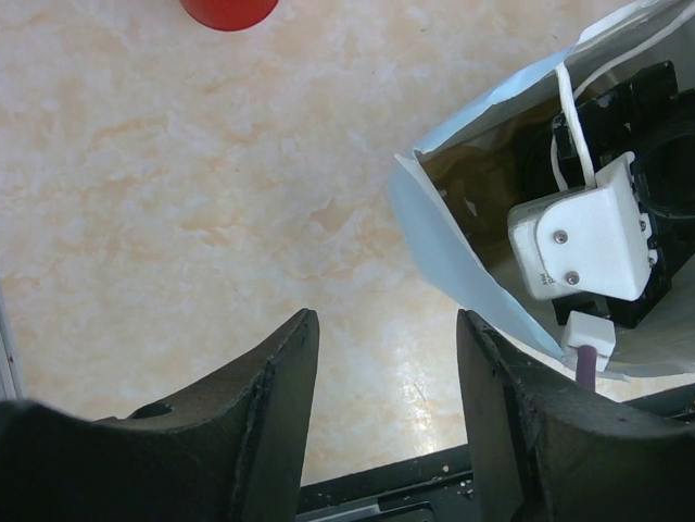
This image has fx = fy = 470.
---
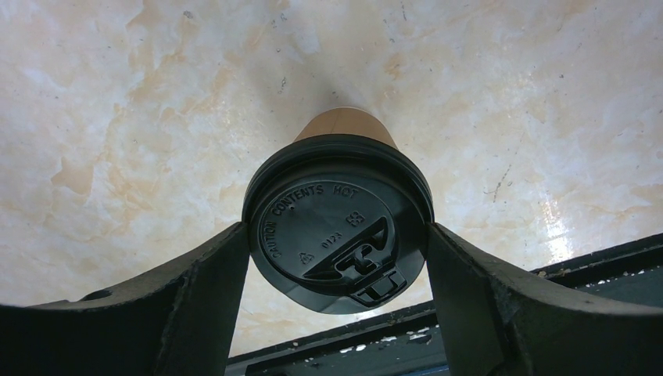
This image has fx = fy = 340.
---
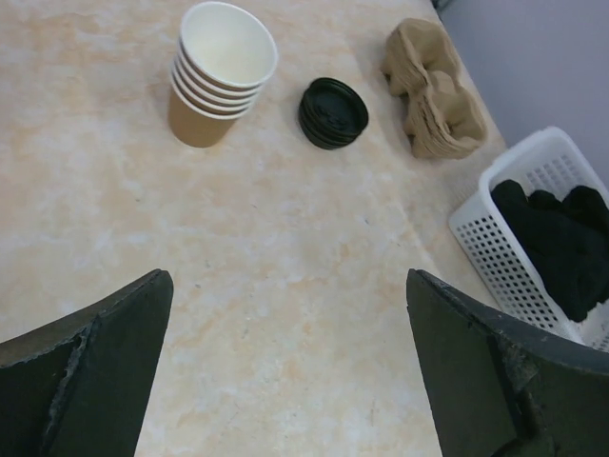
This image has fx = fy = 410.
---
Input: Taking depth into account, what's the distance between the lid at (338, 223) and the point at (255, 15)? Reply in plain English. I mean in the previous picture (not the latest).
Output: Taking depth into account, the lid at (338, 223) and the point at (255, 15) are 14.2 cm apart.
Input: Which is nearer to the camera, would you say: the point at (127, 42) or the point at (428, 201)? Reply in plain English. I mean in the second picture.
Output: Looking at the point at (127, 42) and the point at (428, 201), the camera sits closer to the point at (428, 201).
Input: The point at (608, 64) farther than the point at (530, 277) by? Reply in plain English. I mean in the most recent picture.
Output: From the camera, the point at (608, 64) is more distant than the point at (530, 277) by 14.7 cm.
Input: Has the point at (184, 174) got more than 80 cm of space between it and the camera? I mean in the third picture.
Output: nope
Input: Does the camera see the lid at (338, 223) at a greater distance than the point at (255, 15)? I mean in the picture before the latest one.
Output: nope
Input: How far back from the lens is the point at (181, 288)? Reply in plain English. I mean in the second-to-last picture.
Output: The range from the camera to the point at (181, 288) is 8.3 cm.
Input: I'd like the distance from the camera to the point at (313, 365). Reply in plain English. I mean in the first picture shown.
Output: Seen from the camera, the point at (313, 365) lies at a depth of 14.0 cm.
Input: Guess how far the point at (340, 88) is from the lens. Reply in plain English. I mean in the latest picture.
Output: The camera's distance to the point at (340, 88) comes out to 56.2 cm.
